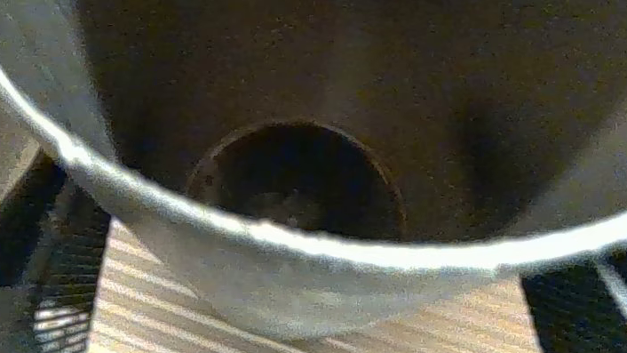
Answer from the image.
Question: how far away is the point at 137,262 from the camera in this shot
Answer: approx. 14.9 cm

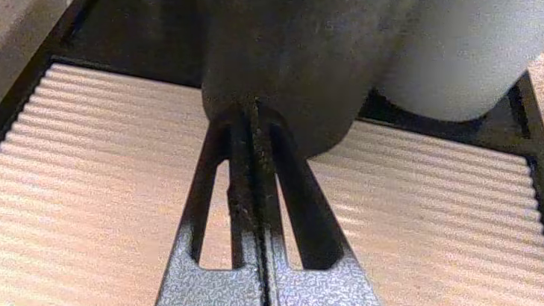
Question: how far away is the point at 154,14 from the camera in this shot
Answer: approx. 23.4 cm

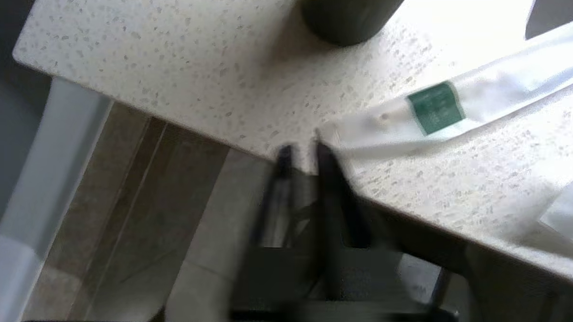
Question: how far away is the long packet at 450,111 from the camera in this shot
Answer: approx. 19.2 cm

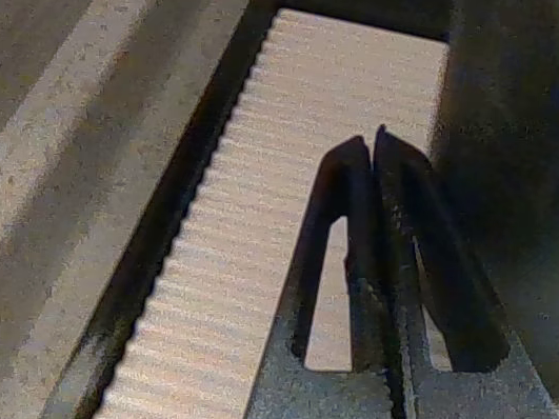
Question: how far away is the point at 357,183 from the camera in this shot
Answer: approx. 11.6 cm

